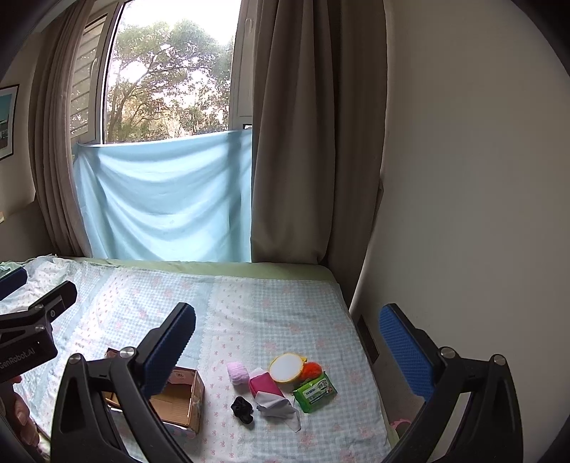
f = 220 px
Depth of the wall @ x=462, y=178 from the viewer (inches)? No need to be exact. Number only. 16
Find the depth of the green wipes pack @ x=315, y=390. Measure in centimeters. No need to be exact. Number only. 49
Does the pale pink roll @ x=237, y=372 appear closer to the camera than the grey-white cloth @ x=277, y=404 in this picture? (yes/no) no
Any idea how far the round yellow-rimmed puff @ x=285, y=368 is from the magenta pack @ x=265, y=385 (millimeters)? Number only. 90
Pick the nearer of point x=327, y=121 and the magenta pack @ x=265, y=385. magenta pack @ x=265, y=385
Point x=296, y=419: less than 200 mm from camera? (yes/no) no
